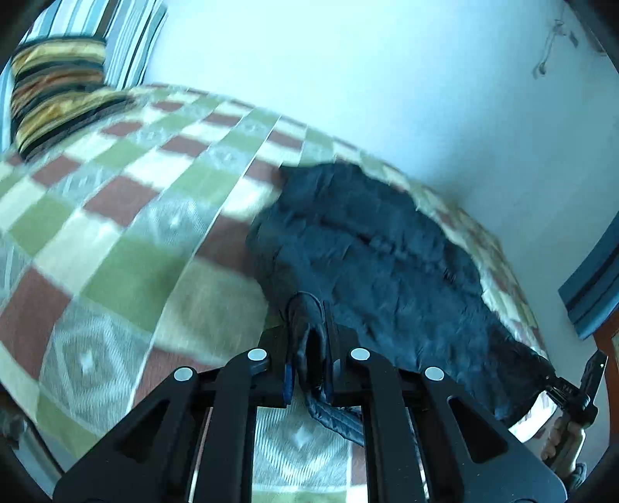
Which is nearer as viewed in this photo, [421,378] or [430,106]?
[421,378]

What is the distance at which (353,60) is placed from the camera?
612mm

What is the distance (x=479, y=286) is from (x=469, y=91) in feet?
2.32

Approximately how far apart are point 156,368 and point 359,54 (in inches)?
36.56

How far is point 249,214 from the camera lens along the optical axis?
35.2 centimetres

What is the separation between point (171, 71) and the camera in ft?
2.14

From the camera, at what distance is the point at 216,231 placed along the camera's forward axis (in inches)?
11.99

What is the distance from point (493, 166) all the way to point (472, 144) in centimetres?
14.8

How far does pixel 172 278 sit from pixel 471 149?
3.322 feet

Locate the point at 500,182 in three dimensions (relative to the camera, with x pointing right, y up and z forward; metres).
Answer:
(0.820, 0.296, 0.765)

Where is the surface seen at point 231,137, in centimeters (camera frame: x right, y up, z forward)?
(-19.6, 27.4, 51.3)

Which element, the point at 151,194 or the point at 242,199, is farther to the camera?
the point at 242,199

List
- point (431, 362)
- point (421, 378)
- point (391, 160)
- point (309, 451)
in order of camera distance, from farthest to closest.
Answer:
1. point (391, 160)
2. point (431, 362)
3. point (309, 451)
4. point (421, 378)

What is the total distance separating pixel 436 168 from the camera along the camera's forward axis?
0.81 meters

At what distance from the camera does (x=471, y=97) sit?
1.945ft

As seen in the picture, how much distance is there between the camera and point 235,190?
0.38 metres

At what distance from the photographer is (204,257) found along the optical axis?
0.27 m
